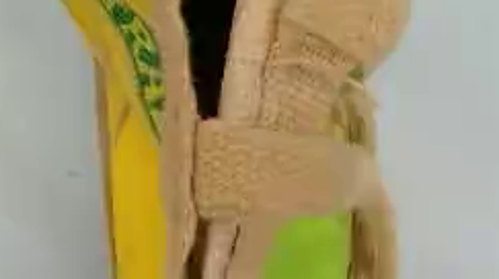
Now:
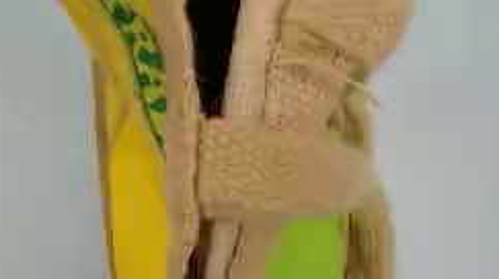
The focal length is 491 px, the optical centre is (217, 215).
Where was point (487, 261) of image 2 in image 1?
out of view
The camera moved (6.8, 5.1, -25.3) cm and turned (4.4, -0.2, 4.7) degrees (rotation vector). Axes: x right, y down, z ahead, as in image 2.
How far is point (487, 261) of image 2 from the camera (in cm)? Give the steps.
Same point in image 1: out of view, so can't triangulate
Depth ≈ 80.0 cm
